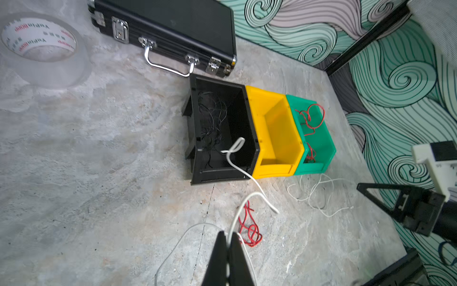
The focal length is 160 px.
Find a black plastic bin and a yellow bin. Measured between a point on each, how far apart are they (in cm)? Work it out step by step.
Black plastic bin: at (216, 109), depth: about 38.2 cm
Yellow bin: at (278, 136), depth: about 40.3 cm
Difference in the image plane: about 16.5 cm
Depth difference = 40.3 - 38.2 = 2.1 cm
Total distance = sqrt(difference in the image plane^2 + depth difference^2) = sqrt(16.5^2 + 2.1^2) = 16.6 cm
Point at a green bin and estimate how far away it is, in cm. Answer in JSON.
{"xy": [319, 140], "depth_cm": 43.1}
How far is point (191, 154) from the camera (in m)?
0.284
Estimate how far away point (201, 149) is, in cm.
24.3
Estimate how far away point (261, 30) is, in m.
0.589
